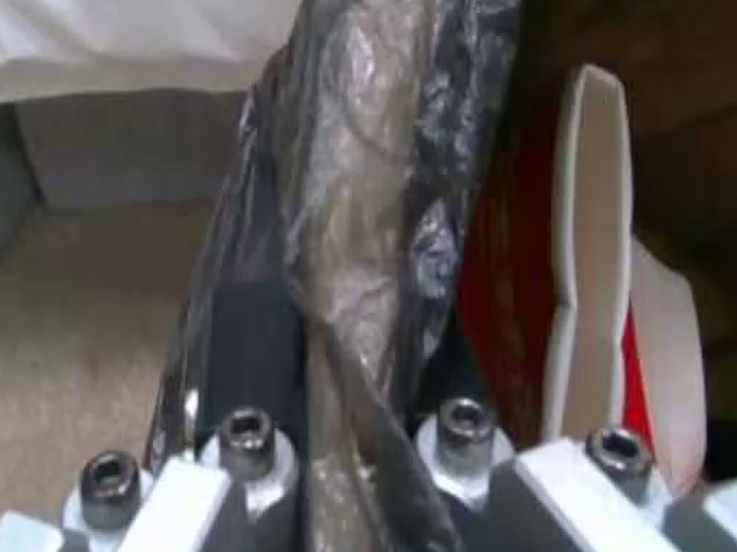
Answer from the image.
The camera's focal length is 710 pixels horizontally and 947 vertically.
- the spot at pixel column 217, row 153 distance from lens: 27.7 inches.
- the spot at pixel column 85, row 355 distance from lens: 25.3 inches.
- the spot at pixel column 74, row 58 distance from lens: 18.8 inches.
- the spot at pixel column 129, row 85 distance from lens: 20.0 inches.
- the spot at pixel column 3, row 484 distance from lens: 22.5 inches.
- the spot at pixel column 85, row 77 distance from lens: 19.7 inches.
